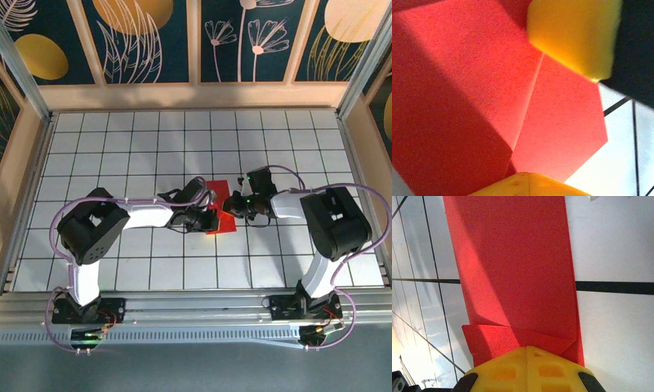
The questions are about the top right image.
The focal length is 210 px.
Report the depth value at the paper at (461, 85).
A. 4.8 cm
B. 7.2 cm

B

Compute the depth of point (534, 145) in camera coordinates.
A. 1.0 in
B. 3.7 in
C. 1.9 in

B

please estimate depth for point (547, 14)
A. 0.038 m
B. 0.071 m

B

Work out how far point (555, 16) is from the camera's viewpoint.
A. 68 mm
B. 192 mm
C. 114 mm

A

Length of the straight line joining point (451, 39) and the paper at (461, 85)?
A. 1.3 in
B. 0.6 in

B

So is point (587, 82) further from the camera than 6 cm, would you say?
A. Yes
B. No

A

